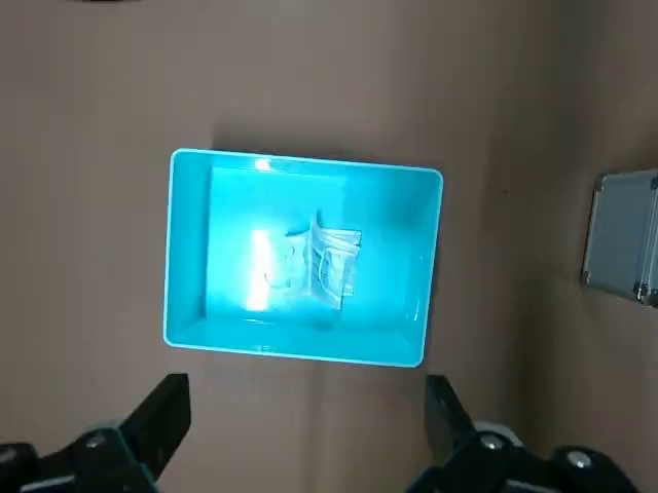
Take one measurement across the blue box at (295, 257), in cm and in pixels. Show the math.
Physical span ≈ 32.3 cm
Edges: (166, 246), (432, 269)
Span in the image = √((432 − 166)² + (269 − 246)²) = 267 px
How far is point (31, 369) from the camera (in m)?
0.60
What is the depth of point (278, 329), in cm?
57.2
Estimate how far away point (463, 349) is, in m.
0.59
